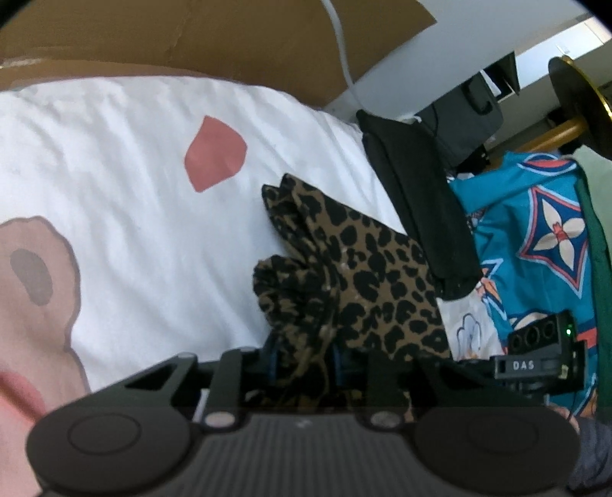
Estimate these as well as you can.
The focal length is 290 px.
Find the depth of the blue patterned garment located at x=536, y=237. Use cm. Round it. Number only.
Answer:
42
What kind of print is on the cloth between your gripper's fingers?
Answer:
Leopard print
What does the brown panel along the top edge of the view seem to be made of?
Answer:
Cardboard
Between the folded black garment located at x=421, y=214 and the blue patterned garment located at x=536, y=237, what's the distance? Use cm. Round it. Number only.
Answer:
32
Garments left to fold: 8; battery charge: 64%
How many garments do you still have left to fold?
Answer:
I have 8 garments left to fold.
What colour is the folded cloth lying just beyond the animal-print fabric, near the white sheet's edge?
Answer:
The folded cloth is black.
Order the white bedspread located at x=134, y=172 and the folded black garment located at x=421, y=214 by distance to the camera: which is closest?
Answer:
white bedspread
